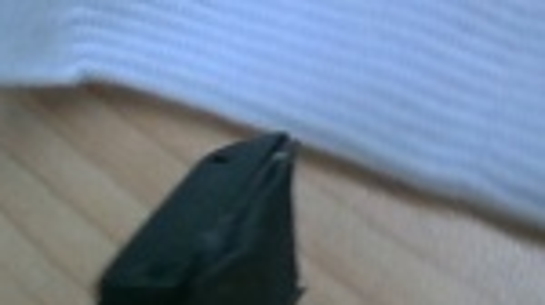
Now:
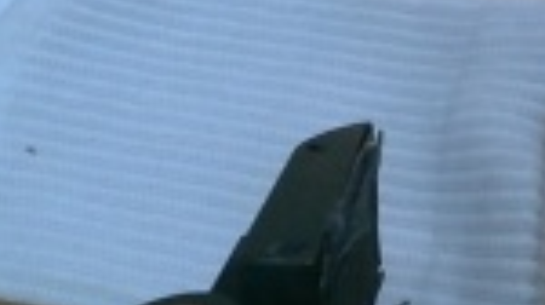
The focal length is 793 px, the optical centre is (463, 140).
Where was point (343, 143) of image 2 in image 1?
on the gripper
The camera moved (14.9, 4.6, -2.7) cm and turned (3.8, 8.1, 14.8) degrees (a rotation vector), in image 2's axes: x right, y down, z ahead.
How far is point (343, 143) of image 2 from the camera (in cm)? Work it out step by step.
Match in image 1: it moves with the camera, so can't triangulate
Depth ≈ 9.4 cm
